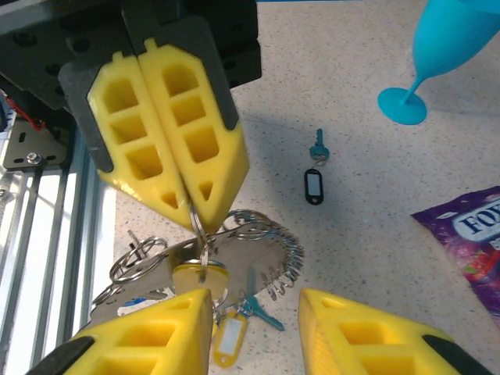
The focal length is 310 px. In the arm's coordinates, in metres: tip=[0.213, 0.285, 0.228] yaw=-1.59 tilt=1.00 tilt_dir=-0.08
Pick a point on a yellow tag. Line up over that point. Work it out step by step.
Yellow tag: at (231, 330)
Spot straight below the gripper: (232, 350)
Error right in the image ≈ 0.000 m
Error up in the image ≈ 0.017 m
Image right, in the arm's axes = (cos(yaw), sin(yaw)) = (cos(-1.59), sin(-1.59)) = (-0.019, -1.000)
Image up, in the arm's axes = (-sin(yaw), cos(yaw)) = (1.000, -0.019)
Move = error right × image right + error up × image up = 0.000 × (-0.019, -1.000) + 0.017 × (1.000, -0.019) = (0.017, 0.000) m
Goal = tip + move = (0.213, 0.285) + (0.017, 0.000) = (0.230, 0.285) m
Length of the move = √(0.017² + 0.000²) = 0.017 m
Lined up before the move (within 0.02 m)? 0.017 < 0.02, so yes
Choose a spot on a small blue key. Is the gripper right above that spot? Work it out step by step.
Small blue key: at (318, 151)
Spot straight below the gripper: (232, 350)
Error right in the image ≈ 0.105 m
Error up in the image ≈ 0.230 m
Image right, in the arm's axes = (cos(yaw), sin(yaw)) = (cos(-1.59), sin(-1.59)) = (-0.019, -1.000)
Image up, in the arm's axes = (-sin(yaw), cos(yaw)) = (1.000, -0.019)
Move = error right × image right + error up × image up = 0.105 × (-0.019, -1.000) + 0.230 × (1.000, -0.019) = (0.228, -0.109) m
Goal = tip + move = (0.213, 0.285) + (0.228, -0.109) = (0.441, 0.176) m
Length of the move = √(0.228² + (-0.109)²) = 0.253 m
Lined up (within 0.02 m)? 0.253 ≥ 0.02, so no
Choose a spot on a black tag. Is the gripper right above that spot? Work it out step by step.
Black tag: at (313, 180)
Spot straight below the gripper: (232, 350)
Error right in the image ≈ 0.094 m
Error up in the image ≈ 0.187 m
Image right, in the arm's axes = (cos(yaw), sin(yaw)) = (cos(-1.59), sin(-1.59)) = (-0.019, -1.000)
Image up, in the arm's axes = (-sin(yaw), cos(yaw)) = (1.000, -0.019)
Move = error right × image right + error up × image up = 0.094 × (-0.019, -1.000) + 0.187 × (1.000, -0.019) = (0.185, -0.098) m
Goal = tip + move = (0.213, 0.285) + (0.185, -0.098) = (0.398, 0.187) m
Length of the move = √(0.185² + (-0.098)²) = 0.209 m
Lined up (within 0.02 m)? 0.209 ≥ 0.02, so no
